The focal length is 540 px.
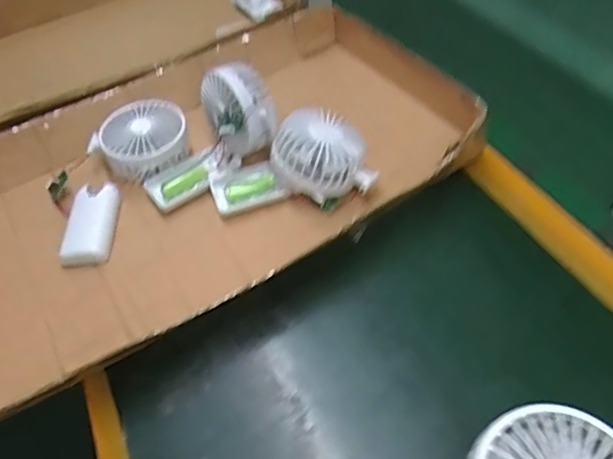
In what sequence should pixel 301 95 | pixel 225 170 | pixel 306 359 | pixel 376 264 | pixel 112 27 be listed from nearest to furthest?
pixel 306 359
pixel 376 264
pixel 225 170
pixel 301 95
pixel 112 27

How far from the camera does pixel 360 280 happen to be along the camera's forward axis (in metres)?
0.460

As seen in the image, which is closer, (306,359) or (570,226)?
(306,359)

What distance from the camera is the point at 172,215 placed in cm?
52.3

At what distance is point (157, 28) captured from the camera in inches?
37.61

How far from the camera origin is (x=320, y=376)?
0.407 meters

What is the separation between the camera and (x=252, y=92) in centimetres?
52.6

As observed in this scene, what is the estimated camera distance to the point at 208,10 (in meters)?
0.965

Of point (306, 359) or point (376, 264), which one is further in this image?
point (376, 264)

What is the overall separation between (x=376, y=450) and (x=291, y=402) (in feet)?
0.226

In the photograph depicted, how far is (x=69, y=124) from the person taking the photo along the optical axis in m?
0.583

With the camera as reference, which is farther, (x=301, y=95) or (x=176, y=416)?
(x=301, y=95)

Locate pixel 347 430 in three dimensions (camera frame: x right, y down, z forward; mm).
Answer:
(29, 141, 380)

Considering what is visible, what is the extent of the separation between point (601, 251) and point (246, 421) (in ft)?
1.072

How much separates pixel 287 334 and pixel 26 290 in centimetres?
25.0

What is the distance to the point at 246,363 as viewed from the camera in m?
0.415

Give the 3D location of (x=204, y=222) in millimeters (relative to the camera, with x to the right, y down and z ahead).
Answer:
(-96, -7, 511)

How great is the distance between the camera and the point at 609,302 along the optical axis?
42.2cm

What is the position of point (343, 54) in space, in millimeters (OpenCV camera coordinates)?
(47, -221, 682)

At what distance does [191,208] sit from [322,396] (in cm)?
22.9

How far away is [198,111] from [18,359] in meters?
0.340

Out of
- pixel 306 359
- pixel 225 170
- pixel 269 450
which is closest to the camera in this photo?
pixel 269 450

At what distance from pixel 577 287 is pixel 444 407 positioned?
0.150 m
